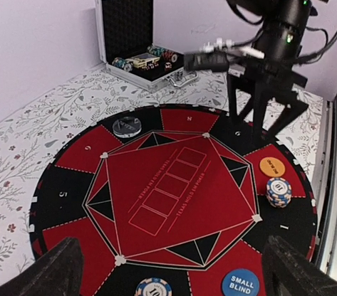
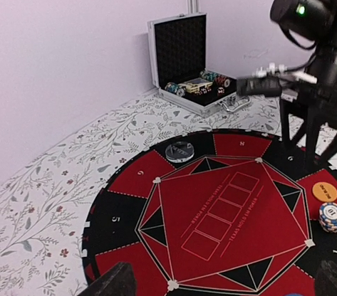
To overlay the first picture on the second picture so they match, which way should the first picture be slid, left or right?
right
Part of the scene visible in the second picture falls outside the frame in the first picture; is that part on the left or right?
left
